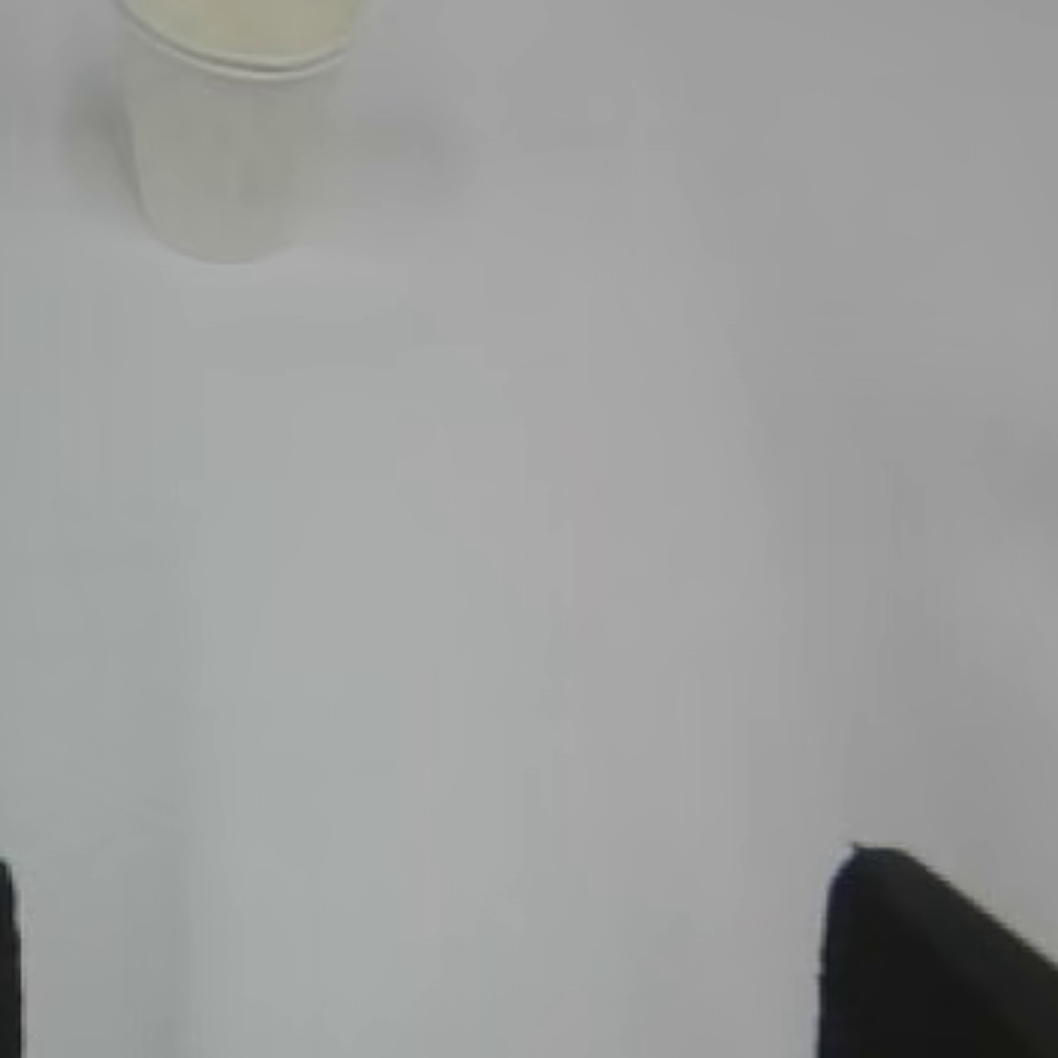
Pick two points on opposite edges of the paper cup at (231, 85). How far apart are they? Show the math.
Real size: about 6.2 cm
Endpoints: (118, 45), (319, 117)
Size in the image = sqrt((319 - 118)^2 + (117 - 45)^2) = 214 px
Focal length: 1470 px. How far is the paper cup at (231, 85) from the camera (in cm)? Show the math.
Depth = focal length * real size / size in the image = 1470 * 6.2 / 214 = 42.6 cm
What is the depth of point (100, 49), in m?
0.543
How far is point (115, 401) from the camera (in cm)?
45.7
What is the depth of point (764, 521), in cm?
48.0
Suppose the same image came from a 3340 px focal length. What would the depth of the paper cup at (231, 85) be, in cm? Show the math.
Depth = focal length * real size / size in the image = 3340 * 6.2 / 214 = 96.8 cm
